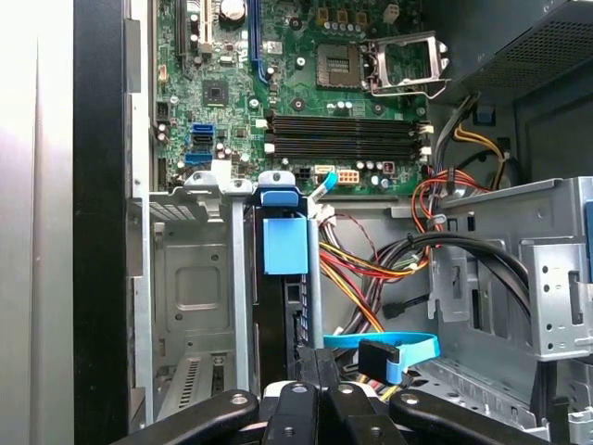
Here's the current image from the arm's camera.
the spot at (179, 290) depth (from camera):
31 centimeters.
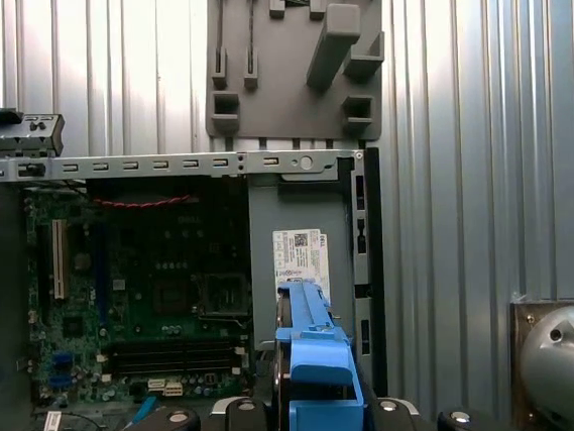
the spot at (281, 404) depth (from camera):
12 centimeters.
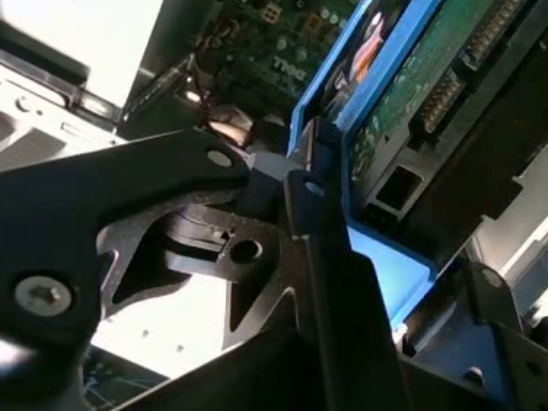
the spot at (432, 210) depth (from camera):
13 centimeters.
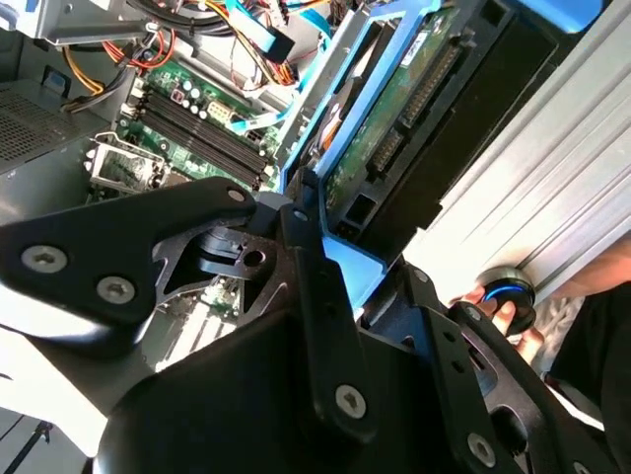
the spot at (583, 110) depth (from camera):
36 centimeters.
